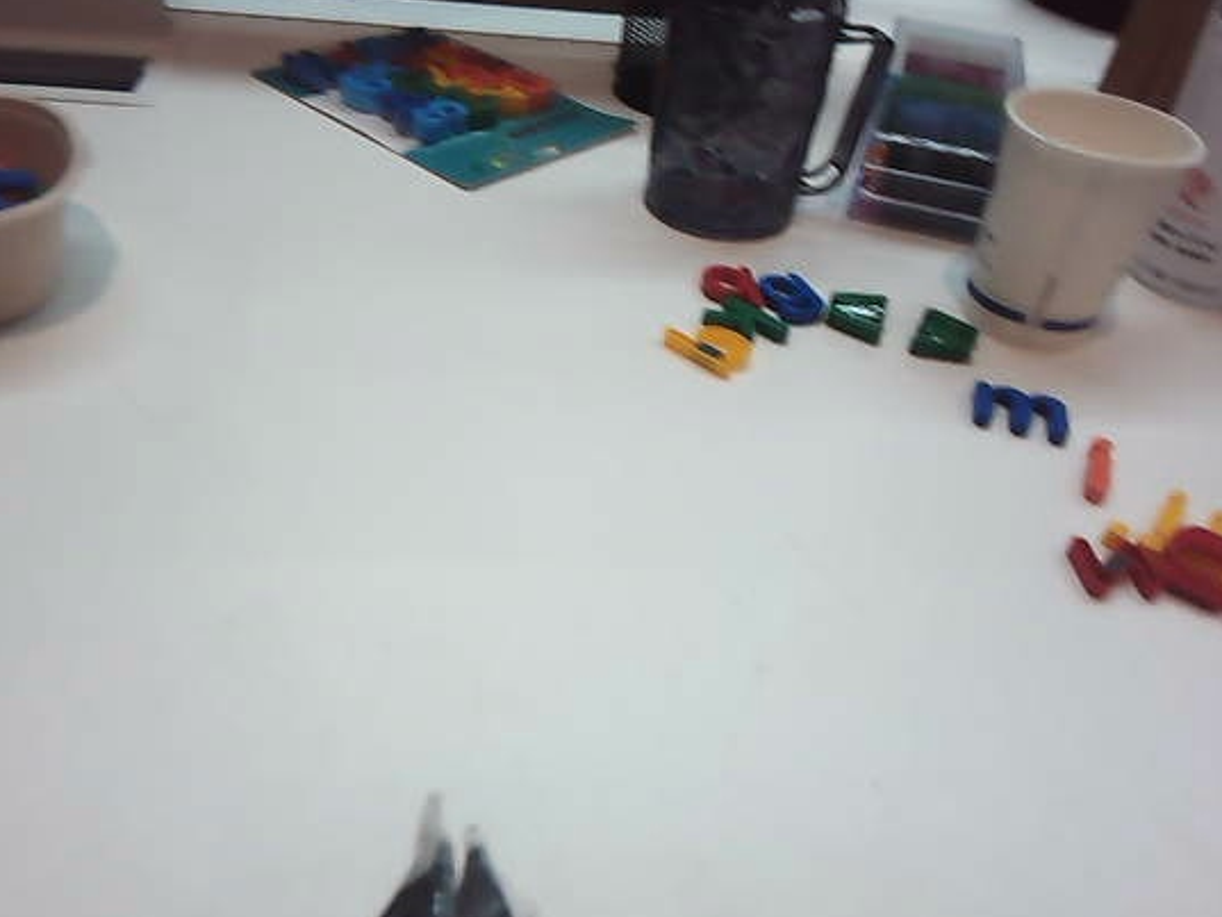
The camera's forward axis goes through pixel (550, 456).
Operator: Roughly where is the white paper cup relative to the camera, in mm? Use x right, y up, z backward for the axes and give x, y, z.
Robot: 191, 92, -381
Operator: Roughly where is the dark mug relative to the camera, in mm? Use x right, y up, z backward for the axes and give x, y, z.
Robot: 83, 144, -439
Operator: Where in 3D space is the letter card, relative to the camera? Use the camera axes x right, y up, z backward and give the answer in mm.
Robot: -60, 189, -544
